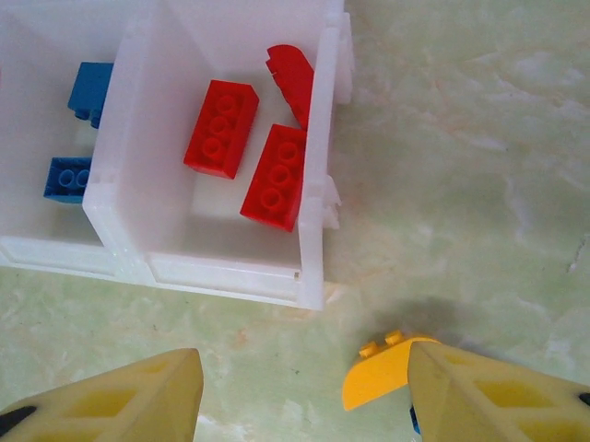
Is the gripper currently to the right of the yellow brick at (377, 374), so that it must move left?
no
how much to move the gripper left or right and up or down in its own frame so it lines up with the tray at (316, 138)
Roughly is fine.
1 centimeter to the right, 4 centimeters up
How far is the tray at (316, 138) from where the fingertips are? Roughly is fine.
11 centimeters
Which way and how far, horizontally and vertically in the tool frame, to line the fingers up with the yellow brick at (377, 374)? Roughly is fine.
4 centimeters to the right, 8 centimeters down
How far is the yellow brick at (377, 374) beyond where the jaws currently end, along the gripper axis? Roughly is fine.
7 centimeters
